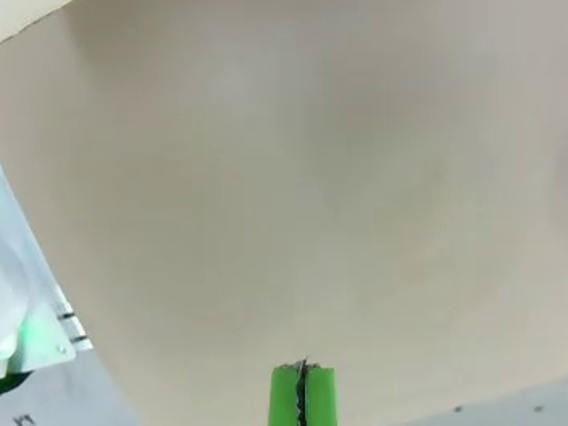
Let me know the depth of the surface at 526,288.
38.7 cm
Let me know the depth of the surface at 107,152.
37.2 cm
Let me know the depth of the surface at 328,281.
39.4 cm
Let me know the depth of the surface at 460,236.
37.7 cm
